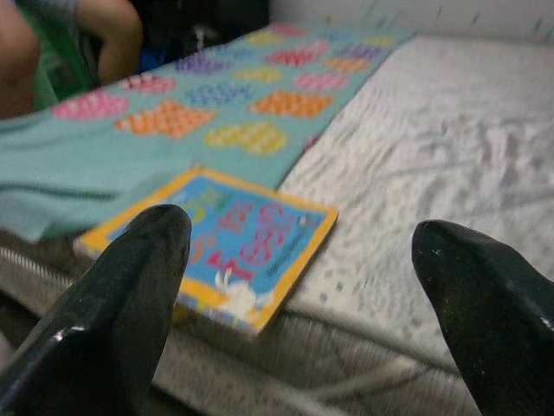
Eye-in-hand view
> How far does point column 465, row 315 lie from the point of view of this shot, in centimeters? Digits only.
7.5
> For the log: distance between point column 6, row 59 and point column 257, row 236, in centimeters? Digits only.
82.5
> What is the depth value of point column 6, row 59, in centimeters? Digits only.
77.5
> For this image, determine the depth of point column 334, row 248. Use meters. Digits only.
0.317
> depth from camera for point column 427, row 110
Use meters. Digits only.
0.622
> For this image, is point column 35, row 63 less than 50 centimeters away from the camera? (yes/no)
No.
